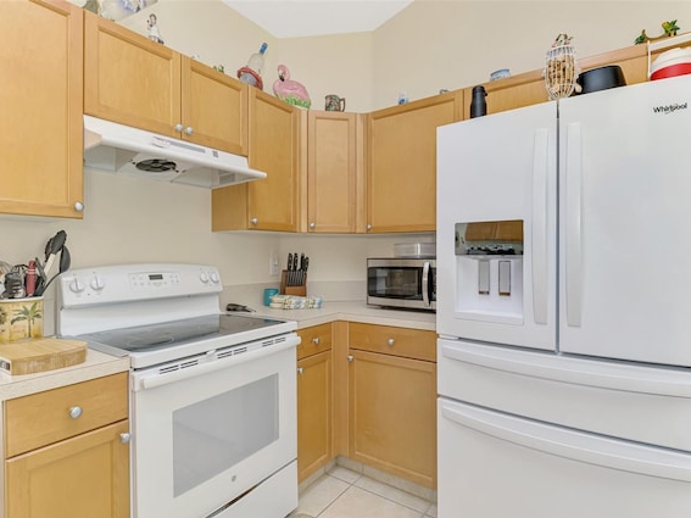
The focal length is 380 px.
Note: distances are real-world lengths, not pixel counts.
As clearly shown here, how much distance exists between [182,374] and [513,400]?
47.3 inches

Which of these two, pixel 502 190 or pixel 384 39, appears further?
pixel 384 39

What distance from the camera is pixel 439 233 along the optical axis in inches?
65.1

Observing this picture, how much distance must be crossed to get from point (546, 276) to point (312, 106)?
2081 mm

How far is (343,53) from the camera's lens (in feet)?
9.14

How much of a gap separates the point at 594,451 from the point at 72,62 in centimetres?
221

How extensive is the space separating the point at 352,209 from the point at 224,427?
142 cm

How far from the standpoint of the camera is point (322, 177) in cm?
238

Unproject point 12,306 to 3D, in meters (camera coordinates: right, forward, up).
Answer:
(-1.14, 1.31, -0.16)

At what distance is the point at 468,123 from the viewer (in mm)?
1558

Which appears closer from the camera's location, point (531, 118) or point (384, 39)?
point (531, 118)

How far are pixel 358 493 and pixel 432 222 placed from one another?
4.94 feet

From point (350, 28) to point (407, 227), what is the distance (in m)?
1.59

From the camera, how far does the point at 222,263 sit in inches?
89.6

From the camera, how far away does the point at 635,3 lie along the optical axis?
73.4 inches

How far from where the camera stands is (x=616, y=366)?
4.04ft

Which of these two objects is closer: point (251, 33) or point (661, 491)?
point (661, 491)

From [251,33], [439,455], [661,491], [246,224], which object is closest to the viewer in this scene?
[661,491]

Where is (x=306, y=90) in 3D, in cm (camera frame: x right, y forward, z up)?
(-27, 265, 116)

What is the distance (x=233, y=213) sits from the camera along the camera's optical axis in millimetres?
2127

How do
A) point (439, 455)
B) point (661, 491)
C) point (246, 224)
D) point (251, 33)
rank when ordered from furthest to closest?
point (251, 33)
point (246, 224)
point (439, 455)
point (661, 491)

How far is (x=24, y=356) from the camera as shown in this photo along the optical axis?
1.05m

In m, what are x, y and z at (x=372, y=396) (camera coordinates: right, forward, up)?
(0.15, 2.09, -0.75)
